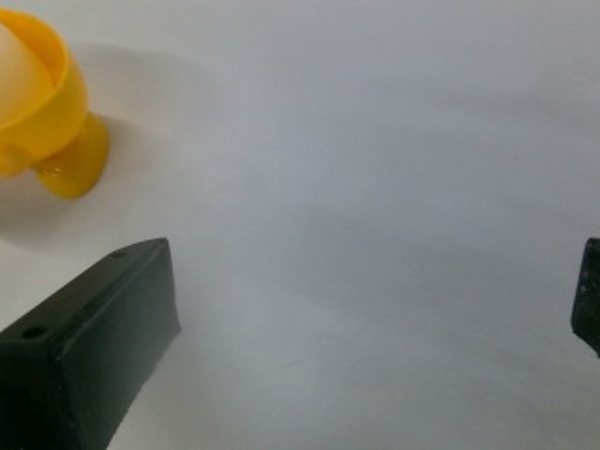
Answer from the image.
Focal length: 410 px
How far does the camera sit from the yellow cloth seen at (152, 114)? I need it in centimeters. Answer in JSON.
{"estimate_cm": null}
